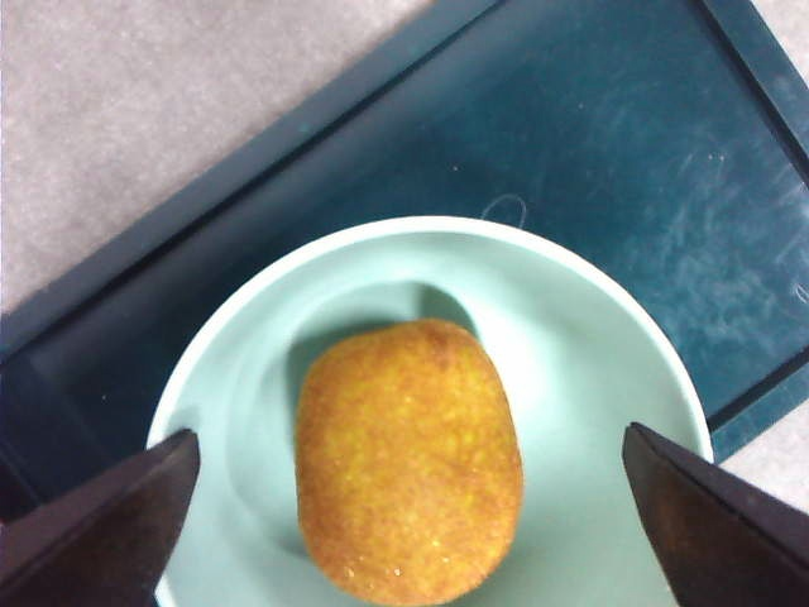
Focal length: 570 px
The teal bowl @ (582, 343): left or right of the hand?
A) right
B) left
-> A
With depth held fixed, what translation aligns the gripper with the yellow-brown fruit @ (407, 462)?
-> 2 mm to the left / 8 mm down
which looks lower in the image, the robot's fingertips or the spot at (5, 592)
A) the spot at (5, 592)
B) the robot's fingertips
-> A
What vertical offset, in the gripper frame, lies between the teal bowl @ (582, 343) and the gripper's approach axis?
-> 5 mm up
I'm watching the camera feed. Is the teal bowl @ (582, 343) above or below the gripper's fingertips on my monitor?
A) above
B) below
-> A
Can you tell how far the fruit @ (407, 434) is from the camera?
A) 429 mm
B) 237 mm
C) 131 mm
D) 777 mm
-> C
